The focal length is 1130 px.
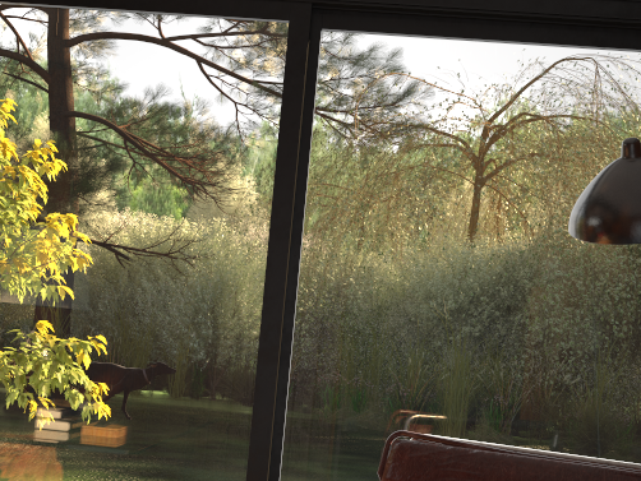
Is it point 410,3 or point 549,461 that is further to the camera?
point 410,3

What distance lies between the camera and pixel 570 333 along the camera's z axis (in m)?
2.86

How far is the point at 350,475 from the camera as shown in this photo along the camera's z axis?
2.87 meters

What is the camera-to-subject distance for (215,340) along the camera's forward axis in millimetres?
2876

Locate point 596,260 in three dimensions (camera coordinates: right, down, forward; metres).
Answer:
(0.70, 0.05, 2.88)

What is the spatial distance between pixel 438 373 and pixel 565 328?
0.34m

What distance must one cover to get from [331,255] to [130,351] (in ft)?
1.88

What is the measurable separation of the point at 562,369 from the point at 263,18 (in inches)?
46.1

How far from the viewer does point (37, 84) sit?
297 centimetres

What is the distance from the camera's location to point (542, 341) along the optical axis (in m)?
2.87

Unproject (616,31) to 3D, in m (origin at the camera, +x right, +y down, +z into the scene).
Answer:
(0.74, -0.52, 2.92)

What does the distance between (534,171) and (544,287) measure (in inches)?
11.6

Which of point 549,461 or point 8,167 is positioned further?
point 8,167

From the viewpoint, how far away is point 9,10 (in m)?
2.99

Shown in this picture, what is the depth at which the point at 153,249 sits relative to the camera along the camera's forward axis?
291 cm

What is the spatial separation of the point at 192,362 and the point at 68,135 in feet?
2.21

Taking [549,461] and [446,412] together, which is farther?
[446,412]

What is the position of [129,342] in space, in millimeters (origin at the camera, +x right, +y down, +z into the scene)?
(-491, 263, 2890)

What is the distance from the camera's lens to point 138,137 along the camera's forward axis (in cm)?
294

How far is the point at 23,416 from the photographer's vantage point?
9.49 ft

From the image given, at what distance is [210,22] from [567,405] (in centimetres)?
134
